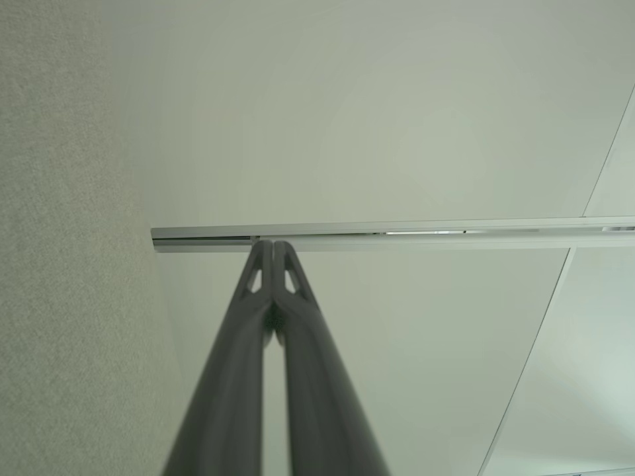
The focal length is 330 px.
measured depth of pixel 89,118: 10.1 inches.
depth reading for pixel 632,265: 32.4 inches.
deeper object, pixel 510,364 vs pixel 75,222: Pixel 510,364.
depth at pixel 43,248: 7.7 inches.
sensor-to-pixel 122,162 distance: 12.5 inches.
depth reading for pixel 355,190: 28.5 inches.
